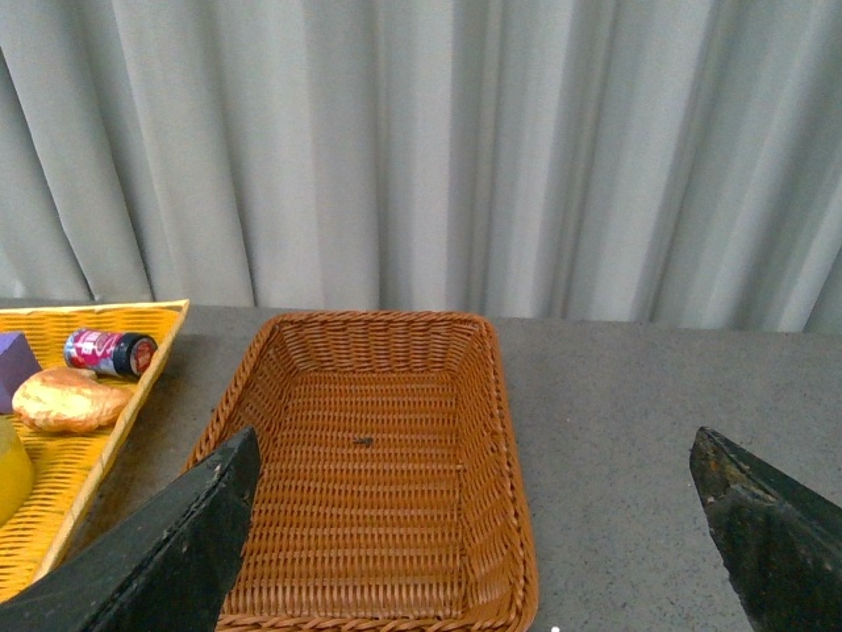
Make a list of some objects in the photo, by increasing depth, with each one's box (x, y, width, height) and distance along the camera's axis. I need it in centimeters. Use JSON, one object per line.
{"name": "brown wicker basket", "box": [187, 312, 351, 320], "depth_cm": 42.2}
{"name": "yellow plastic basket", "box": [0, 300, 188, 302], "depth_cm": 44.9}
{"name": "bread roll", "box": [12, 367, 120, 66], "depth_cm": 46.9}
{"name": "purple box", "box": [0, 332, 41, 83], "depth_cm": 50.9}
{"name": "dark red can", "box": [64, 328, 94, 50], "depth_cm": 52.9}
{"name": "gray curtain", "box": [0, 0, 842, 332], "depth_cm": 58.5}

